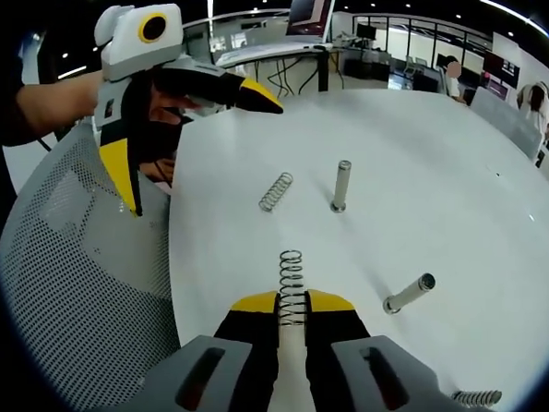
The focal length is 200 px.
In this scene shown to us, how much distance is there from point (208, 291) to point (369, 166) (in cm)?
24.7

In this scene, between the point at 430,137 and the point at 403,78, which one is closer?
the point at 430,137

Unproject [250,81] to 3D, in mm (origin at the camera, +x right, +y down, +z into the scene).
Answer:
(-25, -122, 163)

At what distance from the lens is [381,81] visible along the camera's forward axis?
141.00 inches

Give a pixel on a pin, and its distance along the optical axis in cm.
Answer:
(409,292), 9.5 cm

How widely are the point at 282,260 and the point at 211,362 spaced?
12.2 centimetres

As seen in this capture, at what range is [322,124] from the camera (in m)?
0.342

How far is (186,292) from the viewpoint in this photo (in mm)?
156

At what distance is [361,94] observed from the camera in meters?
0.484

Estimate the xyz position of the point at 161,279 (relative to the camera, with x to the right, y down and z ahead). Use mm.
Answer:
(-123, 78, 175)

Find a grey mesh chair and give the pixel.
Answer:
(76, 267)

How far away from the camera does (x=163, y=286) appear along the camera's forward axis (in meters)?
0.172

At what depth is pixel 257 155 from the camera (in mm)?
287

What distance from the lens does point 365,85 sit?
129.98 inches

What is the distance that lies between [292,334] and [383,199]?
172mm

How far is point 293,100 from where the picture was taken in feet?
1.508

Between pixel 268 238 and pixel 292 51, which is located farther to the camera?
pixel 292 51

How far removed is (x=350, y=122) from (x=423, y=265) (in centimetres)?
30.2

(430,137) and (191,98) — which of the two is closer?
(191,98)
